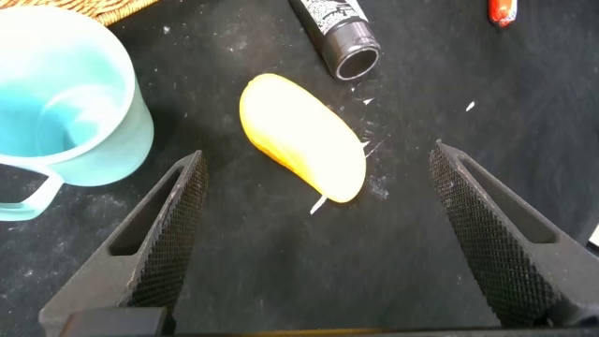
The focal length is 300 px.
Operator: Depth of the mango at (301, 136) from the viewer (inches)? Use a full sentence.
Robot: In this image, the depth of the mango at (301, 136) is roughly 8.8 in.
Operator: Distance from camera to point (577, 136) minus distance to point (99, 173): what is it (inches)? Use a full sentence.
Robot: The difference in camera distance, point (577, 136) minus point (99, 173), is 7.4 in.
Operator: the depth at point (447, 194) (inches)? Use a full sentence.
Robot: The z-distance from the camera to point (447, 194) is 4.2 in.
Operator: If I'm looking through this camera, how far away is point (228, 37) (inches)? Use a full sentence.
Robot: From where the picture was taken, point (228, 37) is about 10.8 in away.
